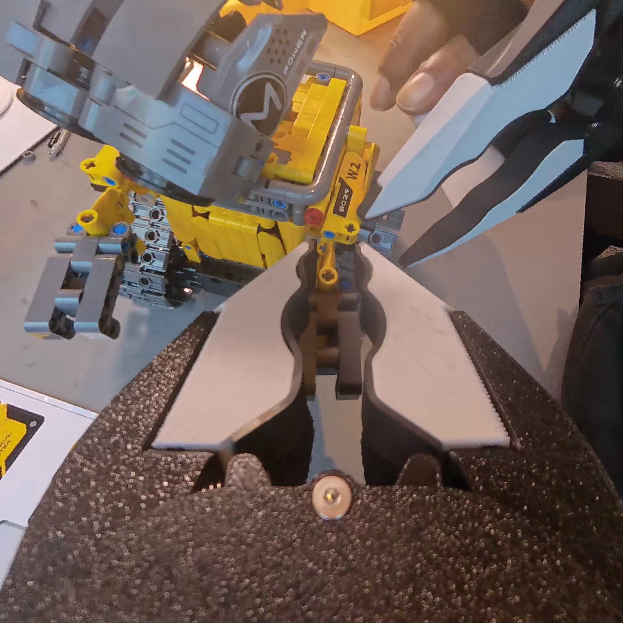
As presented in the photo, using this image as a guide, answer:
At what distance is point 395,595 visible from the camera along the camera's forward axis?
45mm

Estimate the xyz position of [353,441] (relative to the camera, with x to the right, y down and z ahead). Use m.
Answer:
(0.026, 0.073, 0.204)

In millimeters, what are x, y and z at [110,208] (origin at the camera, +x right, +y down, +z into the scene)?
(-84, -45, 149)

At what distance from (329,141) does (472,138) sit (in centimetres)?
5.8

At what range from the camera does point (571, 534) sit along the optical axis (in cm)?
5.2

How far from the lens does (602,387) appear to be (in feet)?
0.59

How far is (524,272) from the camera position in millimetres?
252

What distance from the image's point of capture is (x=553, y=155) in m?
0.14

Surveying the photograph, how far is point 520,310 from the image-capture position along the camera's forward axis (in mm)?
239

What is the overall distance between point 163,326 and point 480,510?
215 millimetres

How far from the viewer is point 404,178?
127 mm

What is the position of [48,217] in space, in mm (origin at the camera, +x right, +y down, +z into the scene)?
(-188, -71, 261)

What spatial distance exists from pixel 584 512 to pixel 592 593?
0.01 metres

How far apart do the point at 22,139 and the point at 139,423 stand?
0.33m

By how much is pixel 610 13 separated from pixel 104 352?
0.936ft

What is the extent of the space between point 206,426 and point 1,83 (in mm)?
408

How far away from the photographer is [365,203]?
0.14 metres

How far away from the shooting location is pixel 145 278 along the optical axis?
0.633ft
